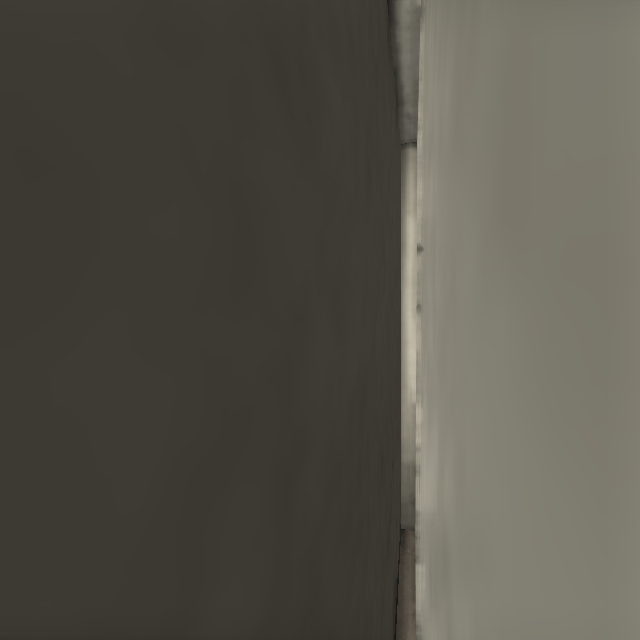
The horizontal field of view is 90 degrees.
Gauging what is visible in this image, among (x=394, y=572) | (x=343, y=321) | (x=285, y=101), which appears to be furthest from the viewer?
(x=394, y=572)

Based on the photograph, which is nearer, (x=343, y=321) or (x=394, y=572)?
(x=343, y=321)

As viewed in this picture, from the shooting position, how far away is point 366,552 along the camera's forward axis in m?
0.595

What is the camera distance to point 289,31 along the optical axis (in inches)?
8.64

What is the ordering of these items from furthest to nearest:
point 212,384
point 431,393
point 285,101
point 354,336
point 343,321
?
point 354,336 > point 343,321 > point 431,393 > point 285,101 > point 212,384

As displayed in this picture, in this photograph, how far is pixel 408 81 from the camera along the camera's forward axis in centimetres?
139.2

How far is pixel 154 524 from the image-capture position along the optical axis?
0.107 metres

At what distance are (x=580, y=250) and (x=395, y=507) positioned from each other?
1833 millimetres

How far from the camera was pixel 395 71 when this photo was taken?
132.1 centimetres

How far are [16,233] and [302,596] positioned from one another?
0.301 metres

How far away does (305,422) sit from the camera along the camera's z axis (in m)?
0.255

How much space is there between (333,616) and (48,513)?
0.397 meters

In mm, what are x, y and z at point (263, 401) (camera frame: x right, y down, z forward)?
(-32, 47, 184)

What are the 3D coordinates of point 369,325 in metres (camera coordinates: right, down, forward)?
(0.096, 0.011, 0.622)

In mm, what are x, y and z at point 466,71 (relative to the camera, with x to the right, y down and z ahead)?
(51, -86, 111)

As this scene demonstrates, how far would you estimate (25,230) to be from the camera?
7.1 centimetres

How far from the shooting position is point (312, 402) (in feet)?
0.895

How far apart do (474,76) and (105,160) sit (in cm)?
11.0

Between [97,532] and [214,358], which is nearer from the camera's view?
[97,532]

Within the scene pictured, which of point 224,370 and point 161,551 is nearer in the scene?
point 161,551

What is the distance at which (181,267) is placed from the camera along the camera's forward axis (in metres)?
0.118

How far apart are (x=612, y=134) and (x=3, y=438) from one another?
10.9 cm

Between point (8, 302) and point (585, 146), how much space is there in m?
0.101
